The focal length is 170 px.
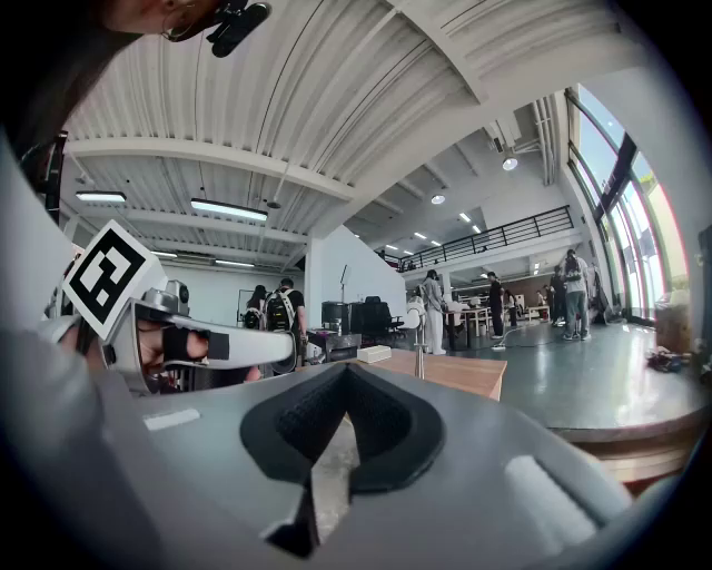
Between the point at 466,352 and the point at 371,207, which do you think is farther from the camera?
the point at 371,207

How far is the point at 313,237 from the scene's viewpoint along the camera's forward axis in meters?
3.448

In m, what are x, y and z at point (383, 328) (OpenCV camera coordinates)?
(0.692, 1.146, 3.753)

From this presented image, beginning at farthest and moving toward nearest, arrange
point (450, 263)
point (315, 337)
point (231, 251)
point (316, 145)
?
1. point (450, 263)
2. point (231, 251)
3. point (315, 337)
4. point (316, 145)

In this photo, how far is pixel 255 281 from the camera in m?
4.607

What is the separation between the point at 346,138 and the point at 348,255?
121.68 inches

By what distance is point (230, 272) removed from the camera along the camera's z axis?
430.8 cm

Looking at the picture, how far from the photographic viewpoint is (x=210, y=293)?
3913mm

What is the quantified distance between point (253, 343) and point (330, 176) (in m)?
2.429

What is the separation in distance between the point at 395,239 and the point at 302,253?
19.259 feet

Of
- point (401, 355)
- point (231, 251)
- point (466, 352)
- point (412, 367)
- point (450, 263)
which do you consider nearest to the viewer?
point (412, 367)

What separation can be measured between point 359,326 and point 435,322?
166.1cm

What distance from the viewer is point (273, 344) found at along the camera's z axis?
127mm

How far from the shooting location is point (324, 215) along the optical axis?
9.739 ft

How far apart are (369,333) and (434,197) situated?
5.328 metres

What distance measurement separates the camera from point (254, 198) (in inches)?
91.88

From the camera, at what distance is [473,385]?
0.643 metres

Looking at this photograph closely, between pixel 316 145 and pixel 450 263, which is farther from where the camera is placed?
pixel 450 263

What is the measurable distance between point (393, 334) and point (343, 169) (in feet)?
15.051

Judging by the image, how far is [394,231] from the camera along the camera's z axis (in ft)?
28.381

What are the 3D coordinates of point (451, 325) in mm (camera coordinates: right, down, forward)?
(1945, 921, 3001)

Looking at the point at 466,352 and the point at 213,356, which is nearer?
the point at 213,356

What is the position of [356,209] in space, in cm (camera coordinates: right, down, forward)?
(5.1, -107.6, 248.4)
